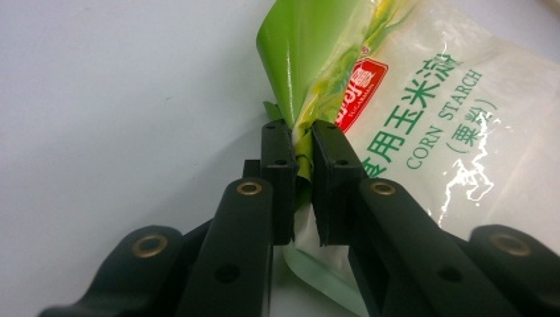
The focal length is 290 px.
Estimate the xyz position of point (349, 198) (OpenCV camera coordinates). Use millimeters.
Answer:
(19, 11, 80)

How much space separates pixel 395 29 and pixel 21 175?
15.0 centimetres

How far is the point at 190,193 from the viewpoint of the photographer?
0.103 meters

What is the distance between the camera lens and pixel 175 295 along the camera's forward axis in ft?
0.183

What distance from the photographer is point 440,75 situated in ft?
0.364

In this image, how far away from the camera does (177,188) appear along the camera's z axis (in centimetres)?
10.3

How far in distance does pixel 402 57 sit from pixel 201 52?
0.084 m

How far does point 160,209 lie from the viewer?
10.0 cm

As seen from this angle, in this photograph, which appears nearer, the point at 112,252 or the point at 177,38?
the point at 112,252

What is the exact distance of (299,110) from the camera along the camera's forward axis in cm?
9.5

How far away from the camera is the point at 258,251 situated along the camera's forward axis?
0.055 meters

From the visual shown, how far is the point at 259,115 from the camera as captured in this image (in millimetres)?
119

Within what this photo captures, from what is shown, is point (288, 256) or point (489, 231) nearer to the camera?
point (489, 231)

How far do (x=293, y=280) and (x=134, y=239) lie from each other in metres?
0.052

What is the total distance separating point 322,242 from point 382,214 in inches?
1.07

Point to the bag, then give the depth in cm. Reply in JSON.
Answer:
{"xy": [423, 105], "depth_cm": 11.3}

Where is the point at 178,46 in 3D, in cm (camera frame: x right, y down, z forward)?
(-4.4, -4.8, 12.4)

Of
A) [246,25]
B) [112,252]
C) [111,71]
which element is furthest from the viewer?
[246,25]
